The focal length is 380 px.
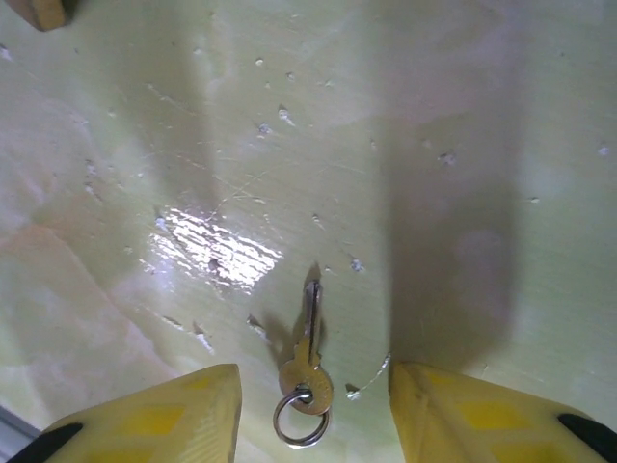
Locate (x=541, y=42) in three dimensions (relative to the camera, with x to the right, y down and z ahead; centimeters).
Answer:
(4.5, -3.7, 7.2)

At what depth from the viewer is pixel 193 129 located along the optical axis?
95 mm

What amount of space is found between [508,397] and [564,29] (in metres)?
0.071

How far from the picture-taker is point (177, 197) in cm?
9.9

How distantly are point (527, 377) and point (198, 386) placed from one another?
0.073 m

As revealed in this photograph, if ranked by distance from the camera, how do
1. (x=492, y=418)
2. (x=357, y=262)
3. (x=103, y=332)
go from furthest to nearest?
(x=103, y=332) → (x=357, y=262) → (x=492, y=418)

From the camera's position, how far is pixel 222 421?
0.075 meters

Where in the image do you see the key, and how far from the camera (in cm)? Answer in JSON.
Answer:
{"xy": [307, 367], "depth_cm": 9.4}

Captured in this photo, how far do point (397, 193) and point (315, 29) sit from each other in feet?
0.134

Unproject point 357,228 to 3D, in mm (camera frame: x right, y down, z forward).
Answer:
(11, -1, 88)

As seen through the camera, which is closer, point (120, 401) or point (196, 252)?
point (120, 401)

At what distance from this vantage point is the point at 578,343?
80 mm

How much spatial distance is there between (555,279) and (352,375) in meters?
0.052

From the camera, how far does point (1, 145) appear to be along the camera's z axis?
0.113 m

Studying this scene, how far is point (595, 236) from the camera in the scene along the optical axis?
76mm

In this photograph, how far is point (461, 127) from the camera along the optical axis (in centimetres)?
7.9

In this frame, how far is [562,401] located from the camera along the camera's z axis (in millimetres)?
83
